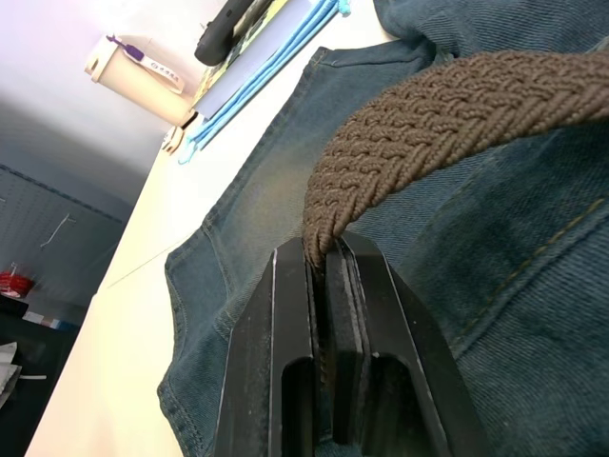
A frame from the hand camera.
depth to the spot at x=210, y=32: 512 mm
range the belt near x=448, y=105 to the spot at x=560, y=22: 118 mm
the belt near x=448, y=105 observed depth: 70 mm
camera range to the spot at x=60, y=205: 855 mm
measured depth of the spot at x=189, y=277: 353 mm
the spot at x=60, y=205 / the spot at x=210, y=32 distance: 594 mm
